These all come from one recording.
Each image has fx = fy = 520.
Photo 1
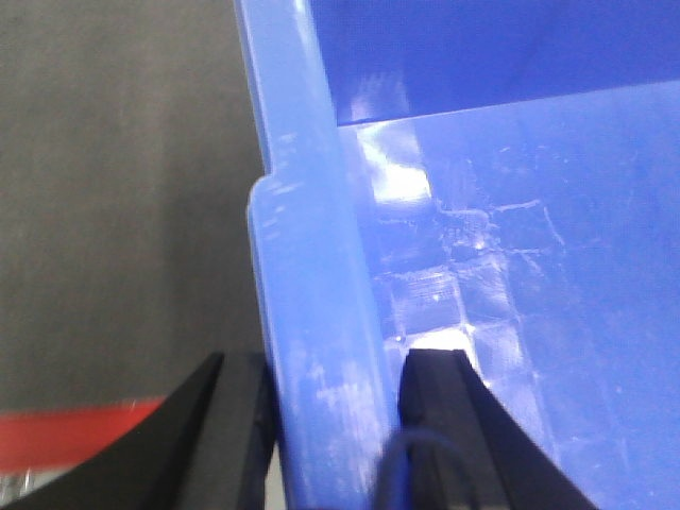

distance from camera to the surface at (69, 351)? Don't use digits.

Forty centimetres.

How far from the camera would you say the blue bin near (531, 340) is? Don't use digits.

Twenty-seven centimetres.

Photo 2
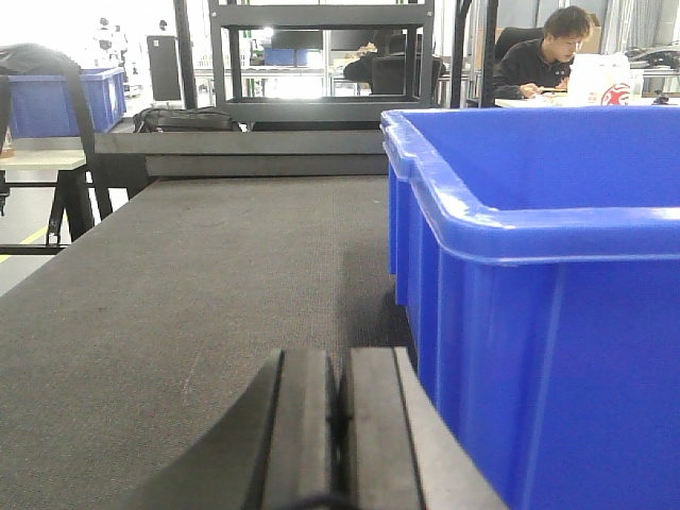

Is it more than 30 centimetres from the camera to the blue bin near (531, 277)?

Nope.

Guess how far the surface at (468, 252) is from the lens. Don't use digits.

Nineteen centimetres.

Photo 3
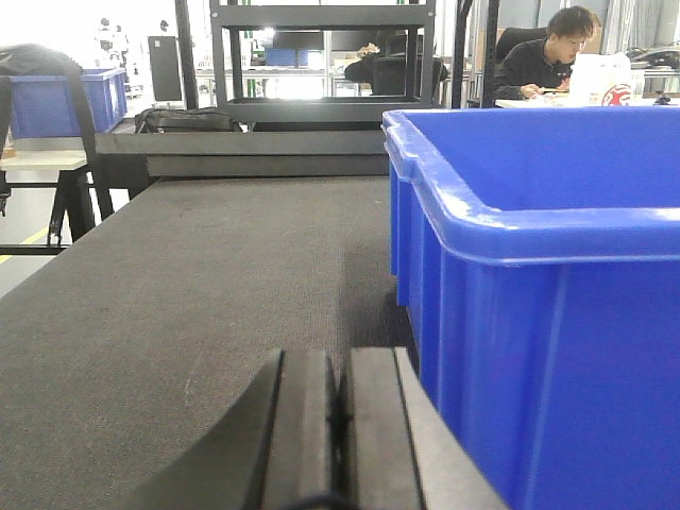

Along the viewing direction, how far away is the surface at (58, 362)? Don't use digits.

Forty-two centimetres.

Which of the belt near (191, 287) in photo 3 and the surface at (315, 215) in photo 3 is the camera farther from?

The surface at (315, 215) in photo 3.

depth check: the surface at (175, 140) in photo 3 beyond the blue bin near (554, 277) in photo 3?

Yep.

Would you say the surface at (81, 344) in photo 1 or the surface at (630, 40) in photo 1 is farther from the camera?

The surface at (81, 344) in photo 1.

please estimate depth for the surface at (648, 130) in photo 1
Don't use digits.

Thirty-two centimetres.

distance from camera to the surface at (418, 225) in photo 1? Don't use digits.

Twenty-nine centimetres.

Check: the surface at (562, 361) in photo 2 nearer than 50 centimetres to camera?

Yep.

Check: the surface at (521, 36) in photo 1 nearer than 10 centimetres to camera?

Nope.

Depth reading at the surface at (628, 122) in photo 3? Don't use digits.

Forty-nine centimetres.

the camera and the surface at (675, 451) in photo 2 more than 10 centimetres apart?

Yep.

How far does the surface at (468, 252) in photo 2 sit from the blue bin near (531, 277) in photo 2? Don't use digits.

Three centimetres.

